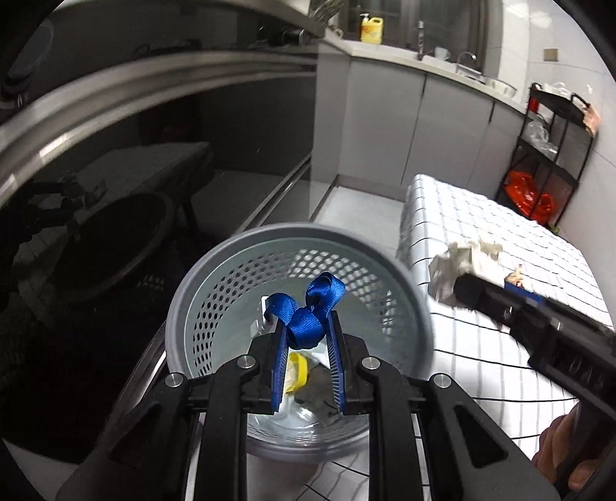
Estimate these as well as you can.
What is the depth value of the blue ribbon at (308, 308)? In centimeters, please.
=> 11.5
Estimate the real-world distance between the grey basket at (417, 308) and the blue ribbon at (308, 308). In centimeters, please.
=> 15.1
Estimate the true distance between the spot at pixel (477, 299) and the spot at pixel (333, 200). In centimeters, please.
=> 112.4
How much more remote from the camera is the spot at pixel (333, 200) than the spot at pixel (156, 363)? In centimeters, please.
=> 93.1
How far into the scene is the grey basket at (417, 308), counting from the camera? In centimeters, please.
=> 21.6
